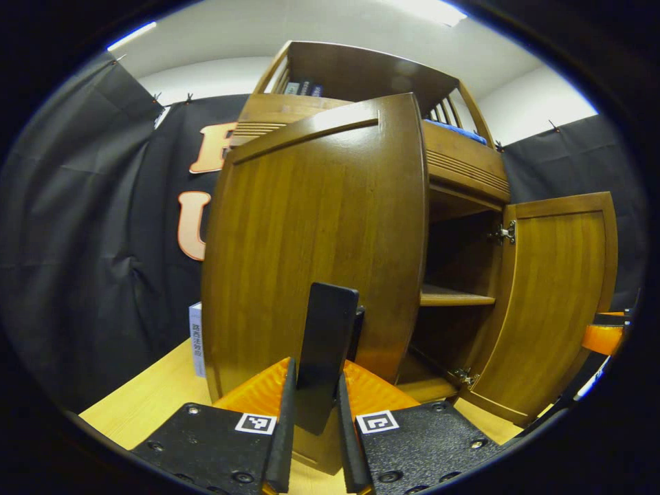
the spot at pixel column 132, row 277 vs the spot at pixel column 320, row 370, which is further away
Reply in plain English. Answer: The spot at pixel column 132, row 277 lies farther out.
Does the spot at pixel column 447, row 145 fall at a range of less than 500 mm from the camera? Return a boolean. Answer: true
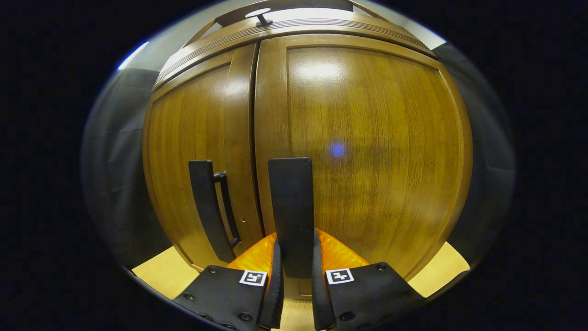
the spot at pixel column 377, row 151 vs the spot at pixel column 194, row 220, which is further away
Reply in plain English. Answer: The spot at pixel column 194, row 220 lies farther out.
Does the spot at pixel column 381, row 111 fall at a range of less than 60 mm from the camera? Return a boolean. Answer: false
